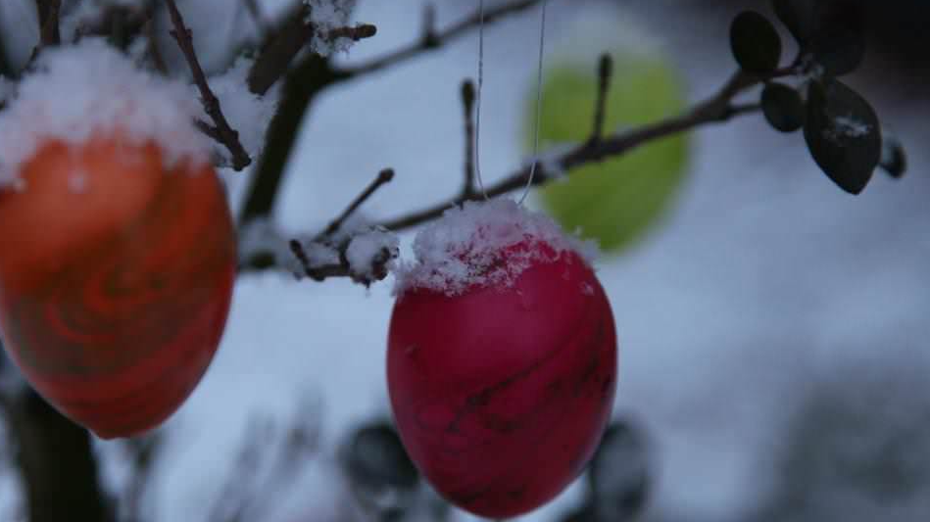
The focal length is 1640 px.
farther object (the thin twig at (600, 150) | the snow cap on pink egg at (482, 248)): The thin twig.
